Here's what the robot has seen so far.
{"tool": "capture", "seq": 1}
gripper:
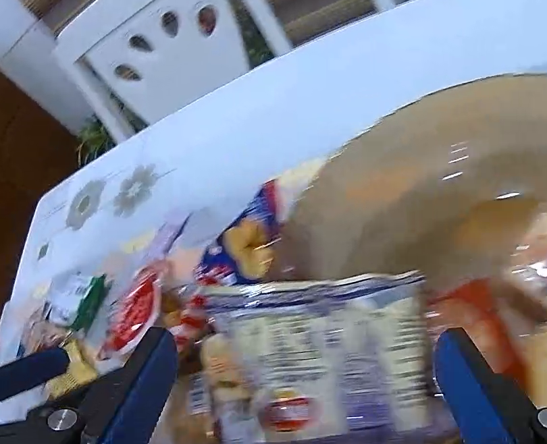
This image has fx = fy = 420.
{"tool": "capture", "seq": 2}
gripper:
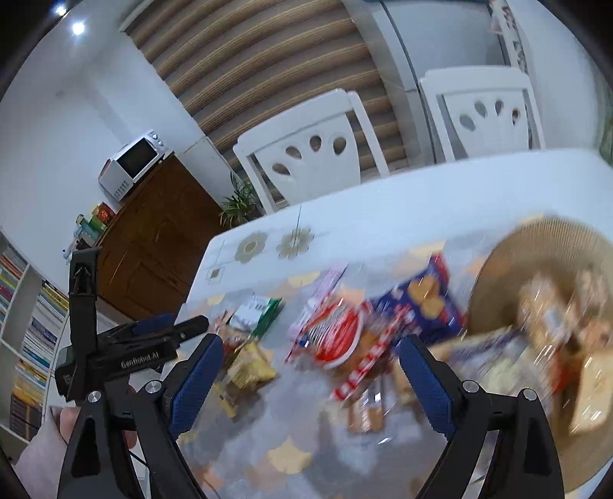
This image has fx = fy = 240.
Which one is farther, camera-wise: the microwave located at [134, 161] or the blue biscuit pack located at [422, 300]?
the microwave

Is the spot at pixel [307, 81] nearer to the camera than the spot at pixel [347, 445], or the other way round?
the spot at pixel [347, 445]

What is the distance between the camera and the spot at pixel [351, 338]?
~209 millimetres

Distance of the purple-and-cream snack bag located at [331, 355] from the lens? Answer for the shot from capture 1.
~169 millimetres

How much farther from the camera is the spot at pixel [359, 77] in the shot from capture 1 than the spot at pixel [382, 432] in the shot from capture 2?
206 millimetres

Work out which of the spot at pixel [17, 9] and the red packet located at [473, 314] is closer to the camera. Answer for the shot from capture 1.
the red packet located at [473, 314]

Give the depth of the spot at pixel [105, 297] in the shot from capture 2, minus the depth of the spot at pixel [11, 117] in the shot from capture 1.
-624 millimetres

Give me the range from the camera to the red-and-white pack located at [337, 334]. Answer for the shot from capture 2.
~212 millimetres

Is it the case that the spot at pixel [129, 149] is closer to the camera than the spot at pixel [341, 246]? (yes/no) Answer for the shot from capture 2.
no

